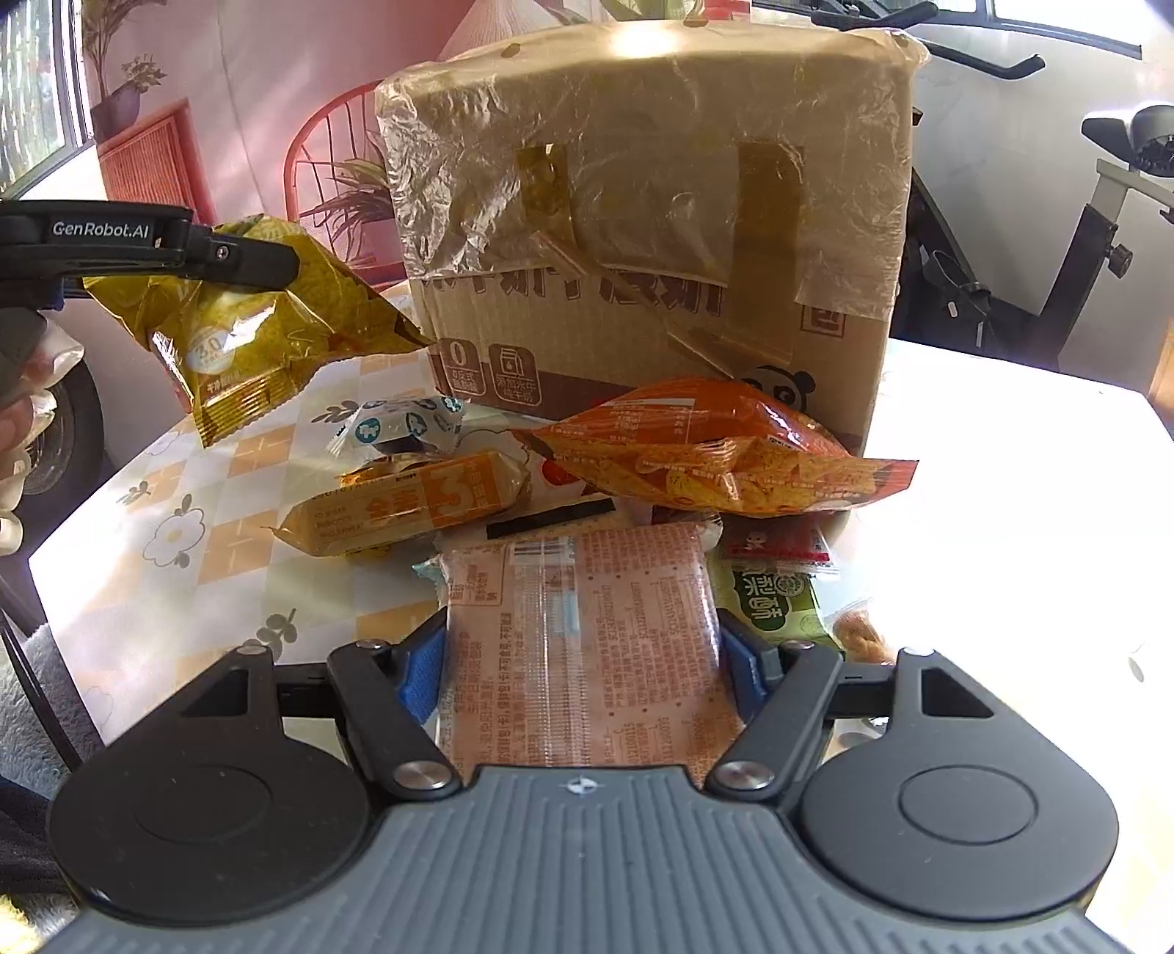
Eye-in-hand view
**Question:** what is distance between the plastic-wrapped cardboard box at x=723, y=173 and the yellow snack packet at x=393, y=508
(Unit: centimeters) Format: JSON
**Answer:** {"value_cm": 20.7}

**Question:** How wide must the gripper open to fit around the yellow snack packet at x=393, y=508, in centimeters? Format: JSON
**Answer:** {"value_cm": 3.0}

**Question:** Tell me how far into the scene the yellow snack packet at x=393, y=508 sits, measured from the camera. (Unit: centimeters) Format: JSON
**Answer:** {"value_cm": 23.7}

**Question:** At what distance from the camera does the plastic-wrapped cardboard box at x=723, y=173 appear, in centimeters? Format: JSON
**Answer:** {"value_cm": 20.1}

